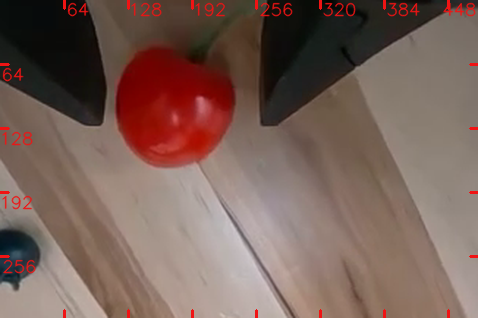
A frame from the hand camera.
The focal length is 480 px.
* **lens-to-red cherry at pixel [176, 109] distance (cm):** 9.9
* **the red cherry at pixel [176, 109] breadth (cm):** 2.6
